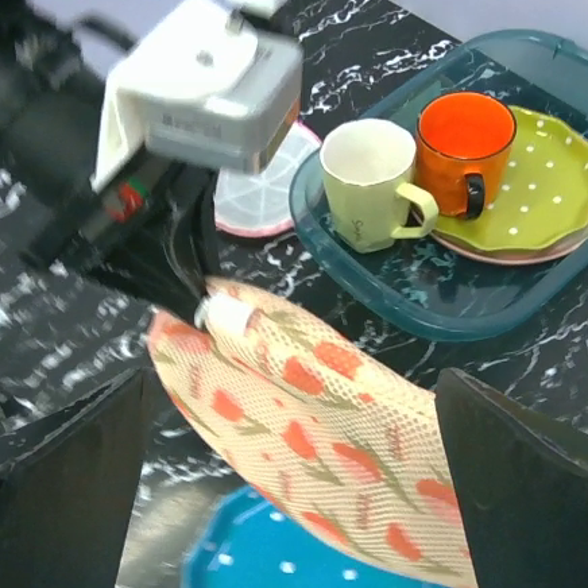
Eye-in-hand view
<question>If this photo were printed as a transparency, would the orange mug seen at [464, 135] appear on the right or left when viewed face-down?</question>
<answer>left</answer>
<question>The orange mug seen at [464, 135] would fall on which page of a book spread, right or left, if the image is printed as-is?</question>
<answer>right</answer>
